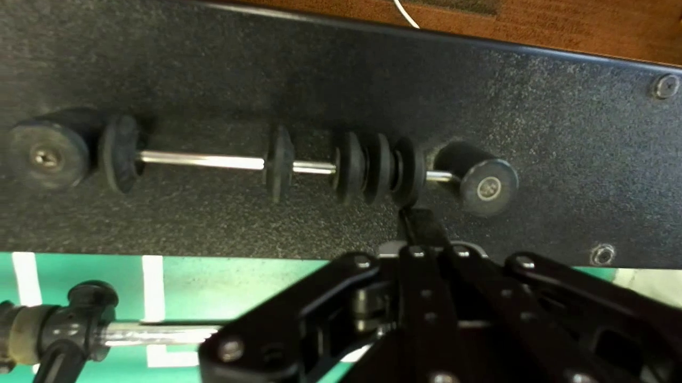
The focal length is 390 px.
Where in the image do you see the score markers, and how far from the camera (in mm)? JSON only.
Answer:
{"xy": [378, 169], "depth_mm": 161}

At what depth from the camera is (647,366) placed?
0.092 meters

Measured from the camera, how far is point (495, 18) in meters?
1.074

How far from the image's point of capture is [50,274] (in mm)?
281

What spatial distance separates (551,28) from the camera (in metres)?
1.117

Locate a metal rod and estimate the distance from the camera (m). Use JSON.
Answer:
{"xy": [202, 160], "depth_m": 0.151}

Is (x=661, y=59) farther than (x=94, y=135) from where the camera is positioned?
Yes

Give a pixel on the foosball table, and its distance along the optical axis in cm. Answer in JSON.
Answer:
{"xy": [186, 69], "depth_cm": 15.9}

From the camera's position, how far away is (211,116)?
167mm

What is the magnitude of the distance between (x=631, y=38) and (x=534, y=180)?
131.3 cm

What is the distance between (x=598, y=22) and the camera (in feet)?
3.732

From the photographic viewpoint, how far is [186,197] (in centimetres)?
17.6

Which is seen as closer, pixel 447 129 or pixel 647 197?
pixel 447 129

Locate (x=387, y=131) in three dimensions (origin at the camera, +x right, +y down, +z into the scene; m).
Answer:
(0.020, -0.029, 0.184)

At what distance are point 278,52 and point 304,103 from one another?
0.92 inches

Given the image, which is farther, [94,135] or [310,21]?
[310,21]

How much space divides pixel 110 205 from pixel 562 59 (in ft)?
0.722

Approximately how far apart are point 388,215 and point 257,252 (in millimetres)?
68

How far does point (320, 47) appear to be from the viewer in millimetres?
166

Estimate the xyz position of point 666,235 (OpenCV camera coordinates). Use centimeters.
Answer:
(20.1, 2.7, 24.4)
